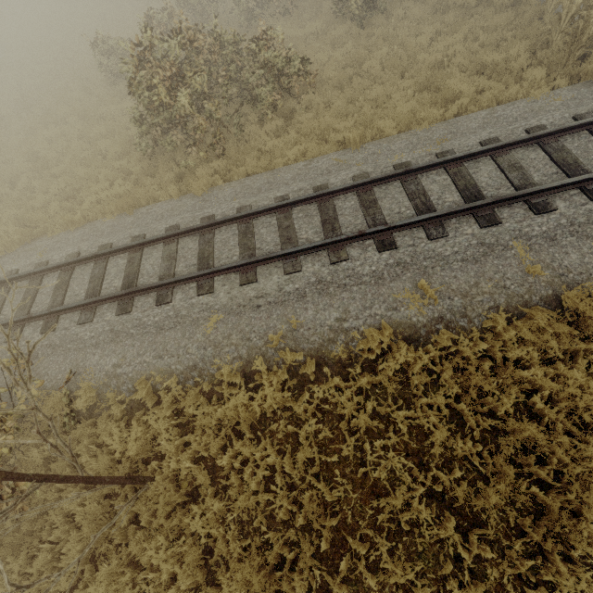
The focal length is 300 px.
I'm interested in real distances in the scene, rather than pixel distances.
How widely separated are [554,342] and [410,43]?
38.4 feet

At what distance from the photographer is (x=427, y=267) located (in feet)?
19.7

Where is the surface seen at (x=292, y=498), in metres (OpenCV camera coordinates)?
(-0.07, 3.42, 5.03)

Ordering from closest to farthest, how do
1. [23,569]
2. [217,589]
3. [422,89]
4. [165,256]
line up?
[217,589]
[23,569]
[165,256]
[422,89]

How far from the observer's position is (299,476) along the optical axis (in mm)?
5176

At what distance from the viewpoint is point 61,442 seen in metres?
3.88

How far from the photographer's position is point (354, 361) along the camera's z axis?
5844 mm

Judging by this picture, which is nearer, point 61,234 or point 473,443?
point 473,443

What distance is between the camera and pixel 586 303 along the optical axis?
16.6 ft

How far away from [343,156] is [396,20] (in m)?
8.36

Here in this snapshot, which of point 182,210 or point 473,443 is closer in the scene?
point 473,443

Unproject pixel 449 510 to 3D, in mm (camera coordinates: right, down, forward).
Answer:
(2352, 3275, 4547)

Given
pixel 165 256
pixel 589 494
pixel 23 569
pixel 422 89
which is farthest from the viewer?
pixel 422 89

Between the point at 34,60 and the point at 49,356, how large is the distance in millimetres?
25616

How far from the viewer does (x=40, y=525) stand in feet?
18.0

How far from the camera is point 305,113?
10.1 m

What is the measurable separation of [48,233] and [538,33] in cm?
1648

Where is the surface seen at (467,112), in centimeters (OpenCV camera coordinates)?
(488, -525, 846)

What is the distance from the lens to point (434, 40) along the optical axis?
437 inches

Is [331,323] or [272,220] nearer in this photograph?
[331,323]

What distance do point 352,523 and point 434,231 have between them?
5554mm

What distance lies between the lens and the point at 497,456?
4.64 m
